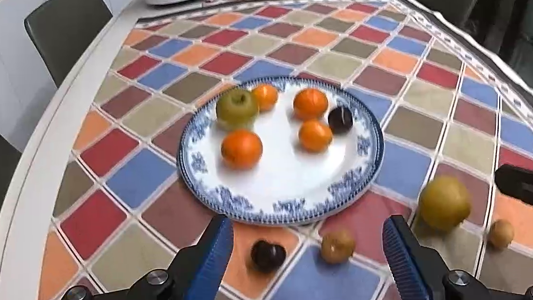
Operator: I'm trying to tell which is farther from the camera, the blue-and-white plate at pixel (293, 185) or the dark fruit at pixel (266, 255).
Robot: the blue-and-white plate
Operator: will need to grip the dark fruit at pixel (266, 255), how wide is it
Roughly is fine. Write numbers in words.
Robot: twenty-five millimetres
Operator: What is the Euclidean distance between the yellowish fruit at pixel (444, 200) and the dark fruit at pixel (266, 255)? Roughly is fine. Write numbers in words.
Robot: one hundred forty-seven millimetres
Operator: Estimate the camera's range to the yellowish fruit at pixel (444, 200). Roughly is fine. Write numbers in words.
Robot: two hundred twenty-two millimetres
